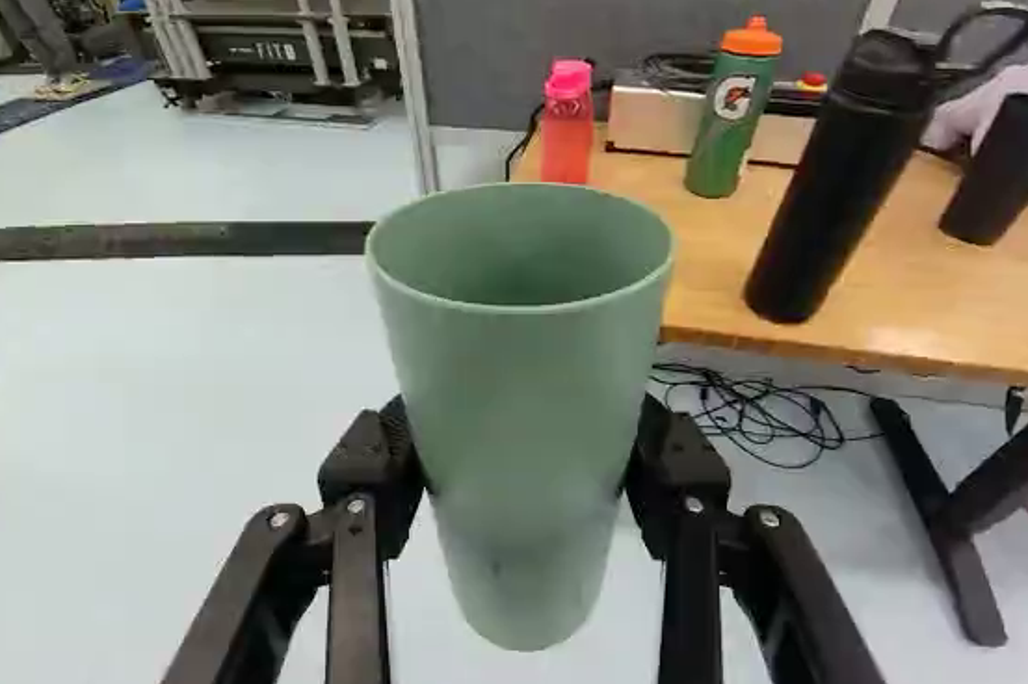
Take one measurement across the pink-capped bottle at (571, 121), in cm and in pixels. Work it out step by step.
True size ≈ 6.8 cm
Endpoints: (541, 121), (593, 121)
Size in the image = 593 - 541 = 52 px
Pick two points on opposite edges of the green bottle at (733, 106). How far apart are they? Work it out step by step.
True size ≈ 7.1 cm
Endpoints: (707, 99), (760, 114)
Size in the image = √((760 - 707)² + (114 - 99)²) = 55 px
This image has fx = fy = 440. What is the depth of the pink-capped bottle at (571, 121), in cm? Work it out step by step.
Distance from the camera = focal length · true size / size in the image = 440 · 6.8 / 52 = 57.5 cm
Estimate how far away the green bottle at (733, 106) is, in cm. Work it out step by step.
Distance from the camera = focal length · true size / size in the image = 440 · 7.1 / 55 = 56.8 cm
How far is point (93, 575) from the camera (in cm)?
87.7
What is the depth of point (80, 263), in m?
1.713
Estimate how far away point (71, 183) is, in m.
2.241
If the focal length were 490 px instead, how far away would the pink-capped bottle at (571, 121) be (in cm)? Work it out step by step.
Distance from the camera = focal length · true size / size in the image = 490 · 6.8 / 52 = 64.1 cm
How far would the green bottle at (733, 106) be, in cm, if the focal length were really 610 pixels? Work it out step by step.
Distance from the camera = focal length · true size / size in the image = 610 · 7.1 / 55 = 78.7 cm
